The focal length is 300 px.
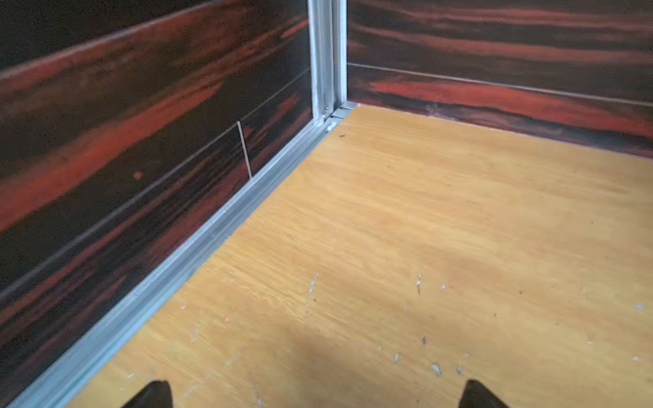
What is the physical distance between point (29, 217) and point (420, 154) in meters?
0.362

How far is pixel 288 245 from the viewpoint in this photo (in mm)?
270

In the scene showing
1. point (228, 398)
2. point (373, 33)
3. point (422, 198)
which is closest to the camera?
point (228, 398)

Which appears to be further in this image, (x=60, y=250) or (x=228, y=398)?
(x=60, y=250)

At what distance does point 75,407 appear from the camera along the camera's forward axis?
0.580 feet

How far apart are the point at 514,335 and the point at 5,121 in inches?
13.63

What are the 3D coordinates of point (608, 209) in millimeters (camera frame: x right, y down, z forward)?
(252, 6, 289)

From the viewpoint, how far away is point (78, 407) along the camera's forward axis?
177 mm

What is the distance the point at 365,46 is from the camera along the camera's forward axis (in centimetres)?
45.1

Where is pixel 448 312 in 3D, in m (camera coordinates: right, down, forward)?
(0.087, 0.074, 0.218)

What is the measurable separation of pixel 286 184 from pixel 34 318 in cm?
24.1

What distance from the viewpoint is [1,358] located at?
0.618 ft

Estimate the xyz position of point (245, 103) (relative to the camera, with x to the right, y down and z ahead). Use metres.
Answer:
(-0.096, -0.109, 0.350)

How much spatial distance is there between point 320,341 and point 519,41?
0.374m

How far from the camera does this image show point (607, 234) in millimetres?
267

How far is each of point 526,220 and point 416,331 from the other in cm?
15.4

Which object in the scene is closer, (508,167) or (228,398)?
(228,398)

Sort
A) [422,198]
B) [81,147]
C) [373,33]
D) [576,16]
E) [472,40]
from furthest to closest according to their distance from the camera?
[373,33], [472,40], [576,16], [422,198], [81,147]

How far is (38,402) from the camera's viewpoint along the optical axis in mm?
195

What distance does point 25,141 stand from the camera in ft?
0.584

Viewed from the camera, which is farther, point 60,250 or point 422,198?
point 422,198

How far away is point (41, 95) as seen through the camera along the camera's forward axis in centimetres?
18.1

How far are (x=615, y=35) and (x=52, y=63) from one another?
0.481 m
